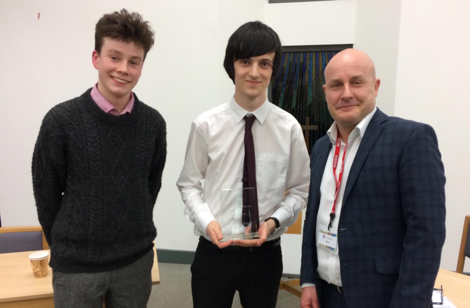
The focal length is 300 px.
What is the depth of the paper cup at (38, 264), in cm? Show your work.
Endpoints: (38, 251), (38, 278)
Physical size ≈ 14.3 cm
Size in the image = 278 - 251 = 27 px
Distance = focal length × physical size / size in the image = 300 × 14.3 / 27 = 158.9 cm
